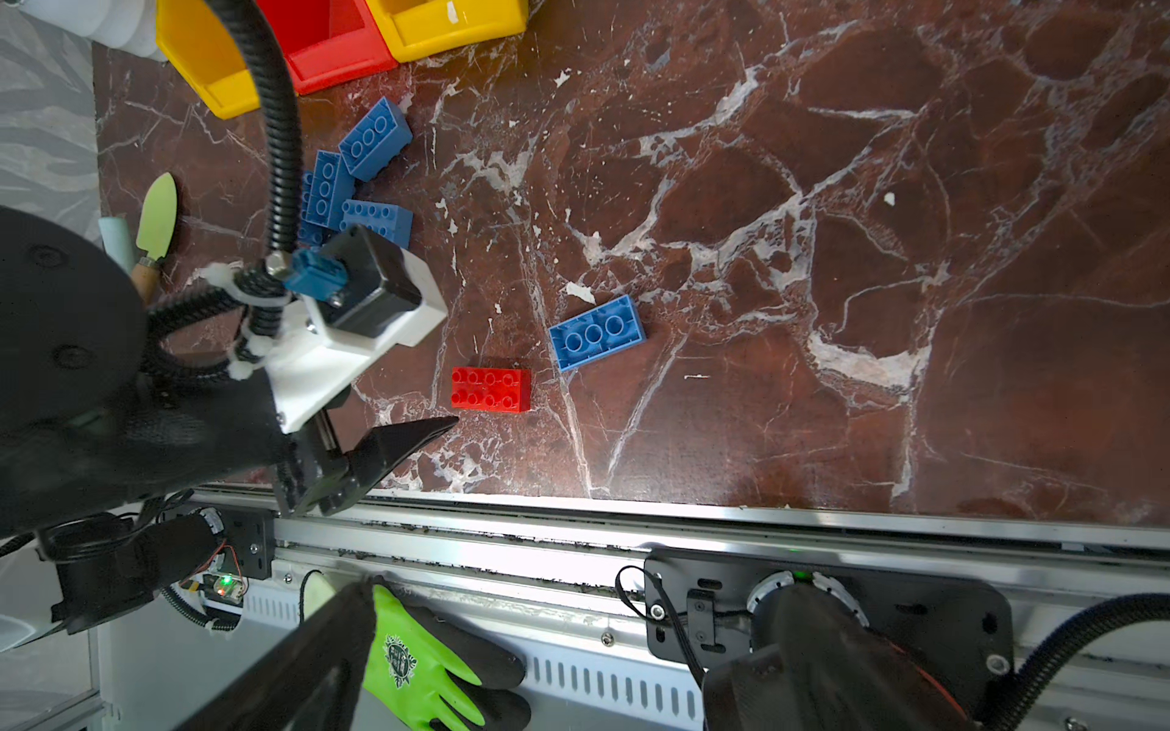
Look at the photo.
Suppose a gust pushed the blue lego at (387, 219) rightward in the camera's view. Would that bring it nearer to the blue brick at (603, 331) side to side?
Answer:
yes
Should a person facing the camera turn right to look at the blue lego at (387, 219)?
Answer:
yes
